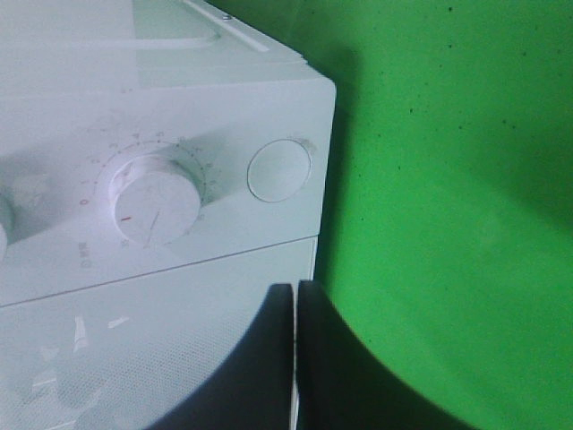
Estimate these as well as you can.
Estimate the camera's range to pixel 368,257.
Roughly 0.24 metres.
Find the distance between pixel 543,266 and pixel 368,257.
Somewhere around 0.10 metres.
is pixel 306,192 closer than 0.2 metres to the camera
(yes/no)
no
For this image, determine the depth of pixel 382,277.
I'd say 0.23 metres.
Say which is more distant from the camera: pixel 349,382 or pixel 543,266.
That would be pixel 543,266.
